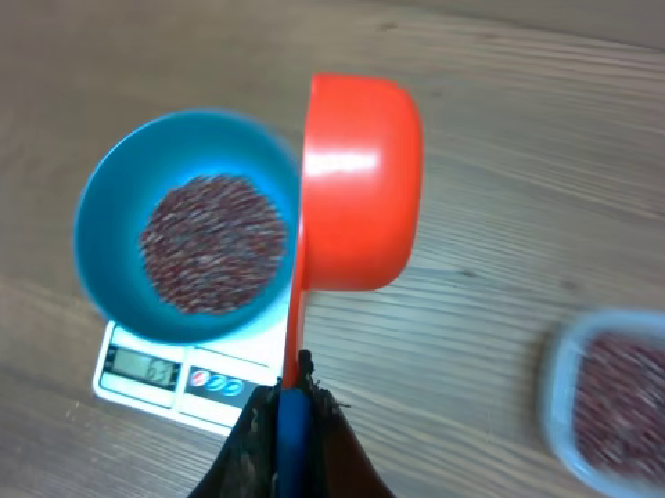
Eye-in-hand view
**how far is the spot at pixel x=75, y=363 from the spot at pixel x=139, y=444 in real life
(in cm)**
around 9.3cm

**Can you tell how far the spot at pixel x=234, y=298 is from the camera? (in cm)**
around 34.9cm

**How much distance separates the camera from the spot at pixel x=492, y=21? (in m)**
around 0.445m

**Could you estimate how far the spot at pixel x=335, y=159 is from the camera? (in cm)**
around 10.5cm

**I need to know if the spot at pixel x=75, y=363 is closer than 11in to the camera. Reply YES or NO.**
NO

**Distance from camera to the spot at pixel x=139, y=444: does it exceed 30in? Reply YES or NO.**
NO

